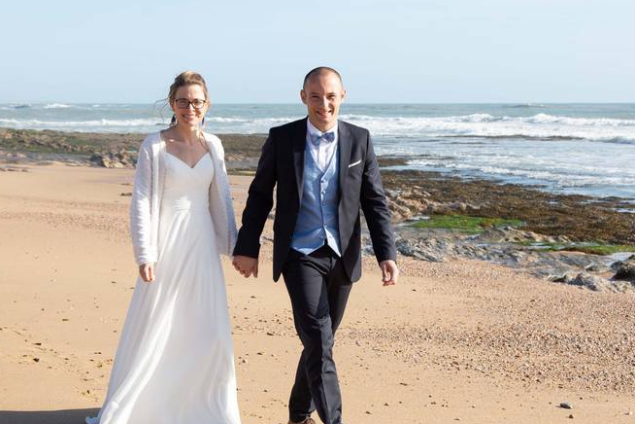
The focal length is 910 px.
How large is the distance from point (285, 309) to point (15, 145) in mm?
30191

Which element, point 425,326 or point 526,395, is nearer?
point 526,395

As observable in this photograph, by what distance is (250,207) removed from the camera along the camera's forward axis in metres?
4.59

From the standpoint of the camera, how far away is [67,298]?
8417 millimetres

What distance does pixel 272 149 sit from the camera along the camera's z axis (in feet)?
14.6

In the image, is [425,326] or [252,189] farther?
[425,326]

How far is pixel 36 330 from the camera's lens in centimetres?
700

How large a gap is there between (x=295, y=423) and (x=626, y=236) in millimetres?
12665

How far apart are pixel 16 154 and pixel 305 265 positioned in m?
30.8

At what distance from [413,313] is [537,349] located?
1.67 m

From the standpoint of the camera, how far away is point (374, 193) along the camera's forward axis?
461 cm

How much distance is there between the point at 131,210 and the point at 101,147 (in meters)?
33.6

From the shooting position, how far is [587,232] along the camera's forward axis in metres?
16.5

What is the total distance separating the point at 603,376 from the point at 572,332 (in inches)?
59.0

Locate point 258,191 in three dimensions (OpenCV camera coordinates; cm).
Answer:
(-29, -10, 456)

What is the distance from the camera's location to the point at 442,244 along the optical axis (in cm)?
1449

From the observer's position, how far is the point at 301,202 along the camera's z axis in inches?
175

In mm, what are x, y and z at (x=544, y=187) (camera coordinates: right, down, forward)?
(5952, -650, 24032)

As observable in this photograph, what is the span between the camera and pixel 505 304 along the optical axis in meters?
9.53

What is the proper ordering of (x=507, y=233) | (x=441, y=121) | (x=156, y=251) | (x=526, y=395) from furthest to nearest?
(x=441, y=121), (x=507, y=233), (x=526, y=395), (x=156, y=251)

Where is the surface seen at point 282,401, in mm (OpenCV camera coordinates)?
(-219, 1168, 5630)

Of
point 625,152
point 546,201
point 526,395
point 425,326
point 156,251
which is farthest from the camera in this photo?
point 625,152

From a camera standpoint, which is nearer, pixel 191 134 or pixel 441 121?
pixel 191 134
